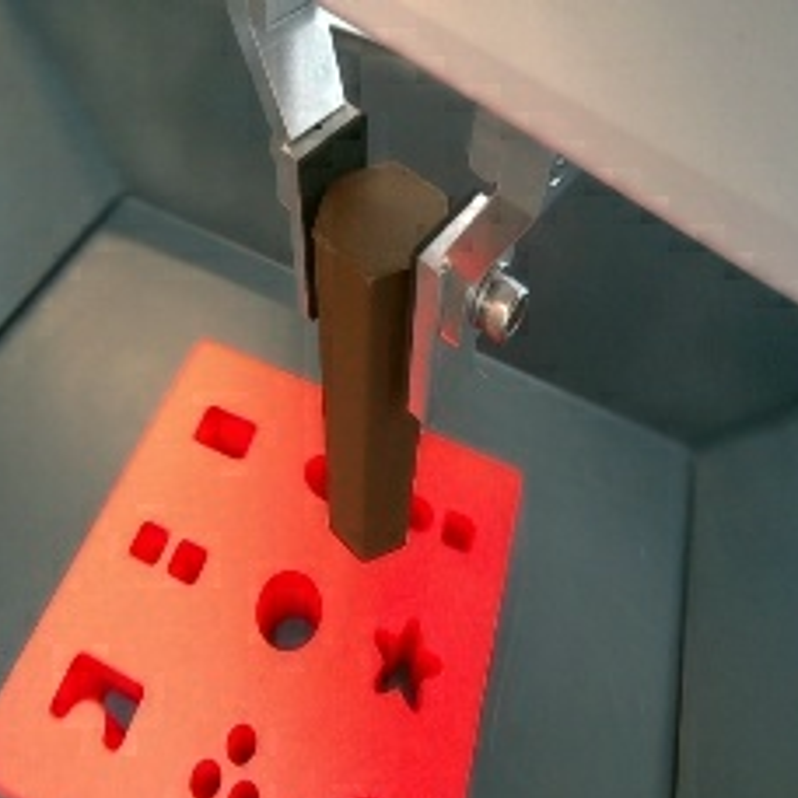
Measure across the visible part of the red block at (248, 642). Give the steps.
Physical size: about 22.7 cm
Endpoints: (72, 569), (475, 738)
Apparent size = sqrt((475 - 72)^2 + (738 - 569)^2) = 437 px
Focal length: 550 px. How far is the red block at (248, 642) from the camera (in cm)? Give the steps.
Distance = focal length * physical size / apparent size = 550 * 22.7 / 437 = 28.6 cm
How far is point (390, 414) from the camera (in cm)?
14.7
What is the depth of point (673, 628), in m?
0.354
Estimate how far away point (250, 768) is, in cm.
26.0
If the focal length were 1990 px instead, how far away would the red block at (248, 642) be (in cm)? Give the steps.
Distance = focal length * physical size / apparent size = 1990 * 22.7 / 437 = 103.4 cm
